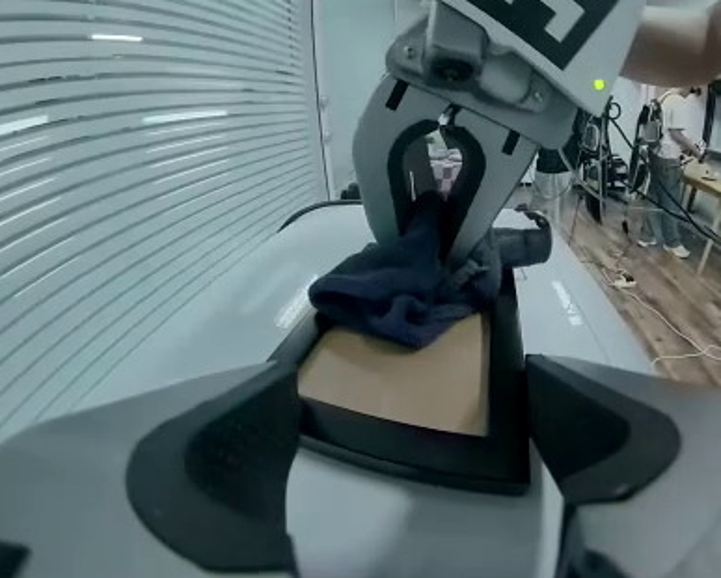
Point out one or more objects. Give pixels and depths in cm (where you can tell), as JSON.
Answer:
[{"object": "blinds", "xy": [36, 204]}, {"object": "dark navy cloth", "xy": [405, 288], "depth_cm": 13.8}]

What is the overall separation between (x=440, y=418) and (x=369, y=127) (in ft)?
0.441

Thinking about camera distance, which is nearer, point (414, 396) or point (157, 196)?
point (414, 396)

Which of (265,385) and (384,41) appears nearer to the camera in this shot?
(265,385)

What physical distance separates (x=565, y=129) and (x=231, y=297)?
0.806 ft

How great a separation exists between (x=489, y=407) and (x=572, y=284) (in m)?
0.139

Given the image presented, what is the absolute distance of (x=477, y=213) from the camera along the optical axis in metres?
0.141

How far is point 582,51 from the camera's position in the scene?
6.0 centimetres

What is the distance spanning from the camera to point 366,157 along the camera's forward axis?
0.137m

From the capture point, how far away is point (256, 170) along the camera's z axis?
1.777 ft

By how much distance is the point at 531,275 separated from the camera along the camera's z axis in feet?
0.630

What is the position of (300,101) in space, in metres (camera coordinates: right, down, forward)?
(-0.171, -0.468, 0.618)

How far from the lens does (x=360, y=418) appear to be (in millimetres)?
102

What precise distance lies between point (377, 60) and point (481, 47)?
4.545 feet

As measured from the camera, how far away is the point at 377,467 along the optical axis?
0.090 metres

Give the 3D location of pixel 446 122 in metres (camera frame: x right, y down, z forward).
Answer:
(0.043, -0.084, 0.121)

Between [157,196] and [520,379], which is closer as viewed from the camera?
[520,379]

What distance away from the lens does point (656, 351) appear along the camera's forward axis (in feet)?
3.489
